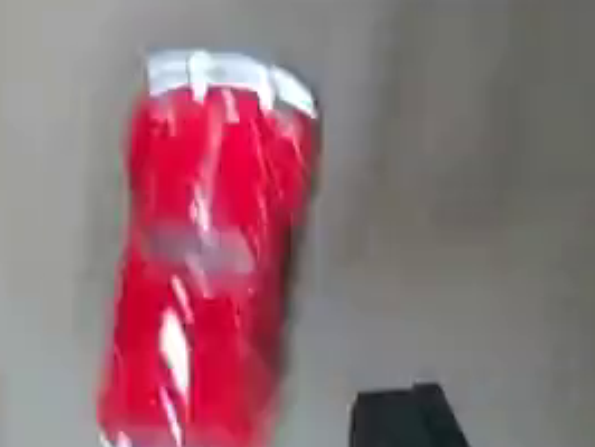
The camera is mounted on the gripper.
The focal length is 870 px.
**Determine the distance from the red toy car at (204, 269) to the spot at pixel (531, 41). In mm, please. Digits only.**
95

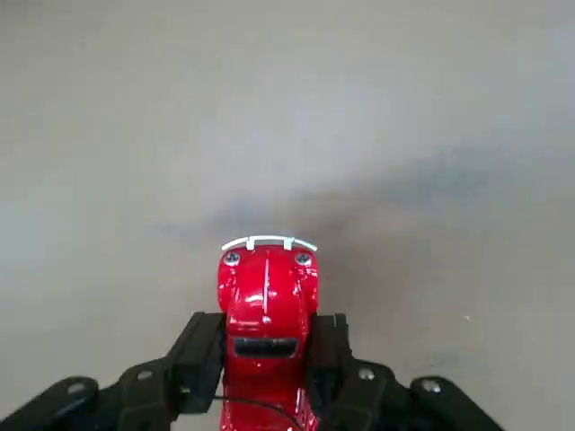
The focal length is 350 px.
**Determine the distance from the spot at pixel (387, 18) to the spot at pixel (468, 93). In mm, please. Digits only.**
102

